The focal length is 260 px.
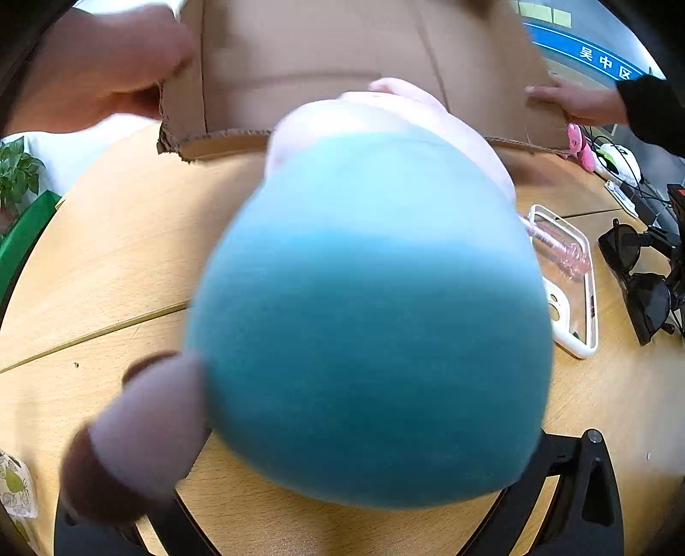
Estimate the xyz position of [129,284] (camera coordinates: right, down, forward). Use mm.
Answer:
(-177, -4, 166)

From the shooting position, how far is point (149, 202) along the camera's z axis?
238mm

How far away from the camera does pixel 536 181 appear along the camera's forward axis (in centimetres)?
28.2

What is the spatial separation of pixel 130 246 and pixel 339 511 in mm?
275

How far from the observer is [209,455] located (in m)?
0.100

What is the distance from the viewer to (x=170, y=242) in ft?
0.633

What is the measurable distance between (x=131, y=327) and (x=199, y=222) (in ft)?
0.368

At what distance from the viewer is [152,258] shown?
0.600 feet

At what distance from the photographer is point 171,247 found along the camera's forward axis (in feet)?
0.621

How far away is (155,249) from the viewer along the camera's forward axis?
18.9 centimetres

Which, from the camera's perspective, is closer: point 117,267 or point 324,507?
point 324,507

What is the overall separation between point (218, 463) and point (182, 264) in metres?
0.147

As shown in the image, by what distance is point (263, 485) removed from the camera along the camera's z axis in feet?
0.308

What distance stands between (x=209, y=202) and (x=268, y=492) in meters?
0.244

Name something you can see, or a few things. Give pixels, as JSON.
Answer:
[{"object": "potted plant", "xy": [17, 172]}]

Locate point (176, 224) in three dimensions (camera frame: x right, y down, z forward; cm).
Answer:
(-15.8, -6.1, 20.8)
